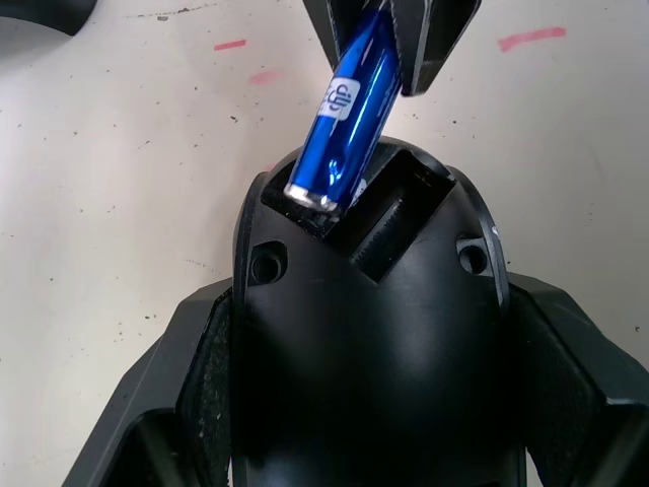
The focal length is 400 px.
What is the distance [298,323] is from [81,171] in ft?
0.320

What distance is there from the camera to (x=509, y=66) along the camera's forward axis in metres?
0.122

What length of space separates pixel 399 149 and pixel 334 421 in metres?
0.057

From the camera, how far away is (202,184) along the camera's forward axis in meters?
0.119

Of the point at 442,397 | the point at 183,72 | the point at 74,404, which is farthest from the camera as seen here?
the point at 183,72

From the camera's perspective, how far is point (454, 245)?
8.0 cm

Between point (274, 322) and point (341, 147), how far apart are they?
3.4 cm

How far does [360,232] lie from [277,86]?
0.073 m

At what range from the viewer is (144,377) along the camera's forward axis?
60 mm

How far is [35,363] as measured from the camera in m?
0.107

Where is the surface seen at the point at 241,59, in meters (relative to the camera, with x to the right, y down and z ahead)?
(-0.028, -0.064, 0.134)

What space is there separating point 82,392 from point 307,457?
70 millimetres

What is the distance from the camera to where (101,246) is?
0.116 metres

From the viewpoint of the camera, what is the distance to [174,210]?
0.384 ft

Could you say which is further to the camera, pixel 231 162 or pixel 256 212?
pixel 231 162

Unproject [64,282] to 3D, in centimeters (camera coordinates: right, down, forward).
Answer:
(-7.6, 1.0, 11.4)

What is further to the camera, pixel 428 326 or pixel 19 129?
pixel 19 129

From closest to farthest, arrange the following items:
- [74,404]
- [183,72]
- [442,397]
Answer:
[442,397] → [74,404] → [183,72]

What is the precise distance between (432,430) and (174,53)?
14.1 centimetres

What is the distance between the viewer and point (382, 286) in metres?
0.076

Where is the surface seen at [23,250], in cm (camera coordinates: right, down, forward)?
(-9.2, 0.1, 11.9)

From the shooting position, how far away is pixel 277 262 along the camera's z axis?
7.8 cm

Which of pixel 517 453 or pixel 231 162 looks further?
pixel 231 162
